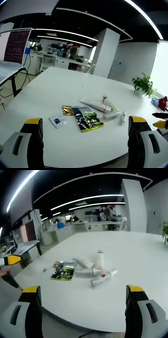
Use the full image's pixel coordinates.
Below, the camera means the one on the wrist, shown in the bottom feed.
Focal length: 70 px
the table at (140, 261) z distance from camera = 13.2 inches
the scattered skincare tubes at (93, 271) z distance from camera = 12.4 inches
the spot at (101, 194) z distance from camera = 137.8 inches
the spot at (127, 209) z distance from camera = 83.8 inches
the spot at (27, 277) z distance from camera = 14.3 inches
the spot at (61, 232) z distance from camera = 114.6 inches
